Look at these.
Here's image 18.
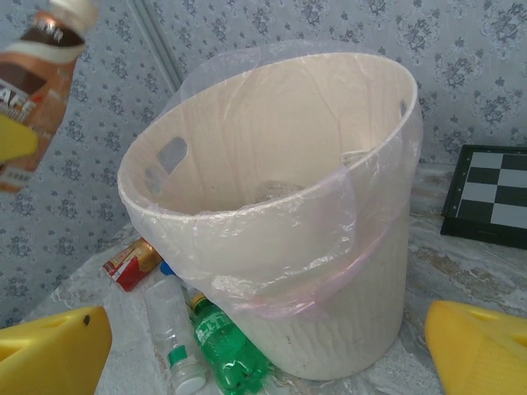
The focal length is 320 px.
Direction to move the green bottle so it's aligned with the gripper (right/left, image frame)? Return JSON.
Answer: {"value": "right"}
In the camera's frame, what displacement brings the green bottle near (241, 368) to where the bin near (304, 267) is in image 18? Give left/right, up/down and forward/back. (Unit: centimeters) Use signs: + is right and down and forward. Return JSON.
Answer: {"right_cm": 5.3, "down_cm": -15.1, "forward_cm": -16.3}
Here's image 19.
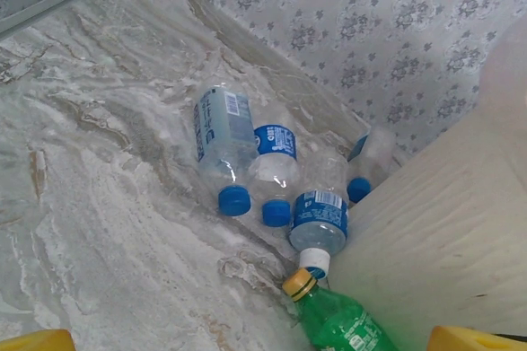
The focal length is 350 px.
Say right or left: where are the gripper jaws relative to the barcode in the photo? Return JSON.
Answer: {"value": "left"}
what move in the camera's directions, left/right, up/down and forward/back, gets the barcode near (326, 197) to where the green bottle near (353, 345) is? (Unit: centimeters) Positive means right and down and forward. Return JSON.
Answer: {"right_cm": 0.9, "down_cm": 13.5, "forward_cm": -7.0}
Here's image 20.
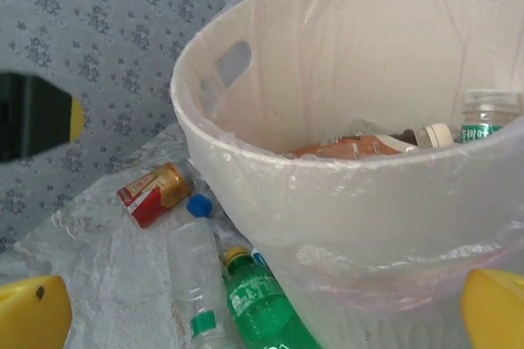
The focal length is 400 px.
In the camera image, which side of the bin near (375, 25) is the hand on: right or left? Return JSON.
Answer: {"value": "left"}
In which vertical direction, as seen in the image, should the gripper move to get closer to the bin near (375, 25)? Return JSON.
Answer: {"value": "up"}
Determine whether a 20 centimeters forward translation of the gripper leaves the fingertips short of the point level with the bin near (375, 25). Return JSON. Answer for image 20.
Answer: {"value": true}
